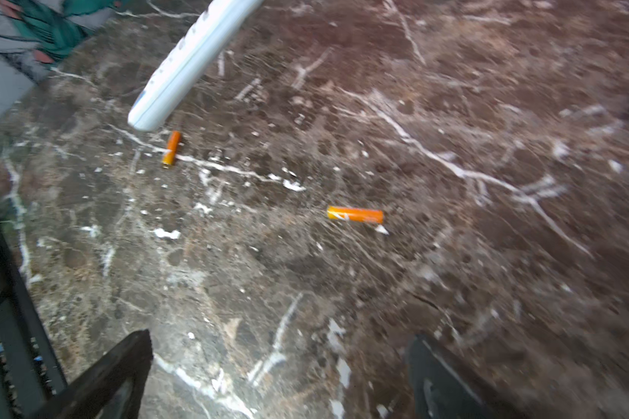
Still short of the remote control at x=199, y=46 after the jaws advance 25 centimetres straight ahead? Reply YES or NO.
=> NO
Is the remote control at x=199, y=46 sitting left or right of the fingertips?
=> left
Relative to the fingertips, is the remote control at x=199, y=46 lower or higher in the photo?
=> higher
